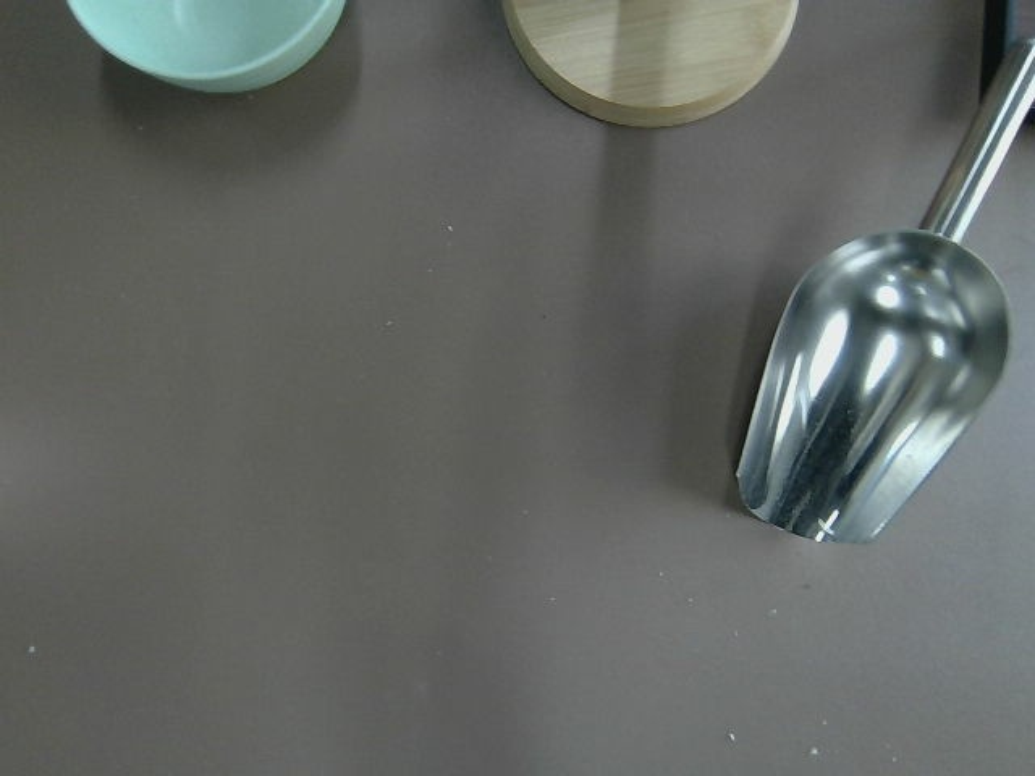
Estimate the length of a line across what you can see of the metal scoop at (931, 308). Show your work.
Physical size ≈ 8.6 cm
Edges: (850, 242), (1003, 367)
Apparent size = √((1003 - 850)² + (367 - 242)²) = 198 px
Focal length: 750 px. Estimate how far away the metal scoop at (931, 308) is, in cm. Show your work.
Depth = focal length × physical size / apparent size = 750 × 8.6 / 198 = 32.6 cm
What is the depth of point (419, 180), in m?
0.380
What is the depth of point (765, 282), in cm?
37.2
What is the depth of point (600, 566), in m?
0.365
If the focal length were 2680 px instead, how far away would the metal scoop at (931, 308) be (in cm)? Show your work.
Depth = focal length × physical size / apparent size = 2680 × 8.6 / 198 = 116.4 cm
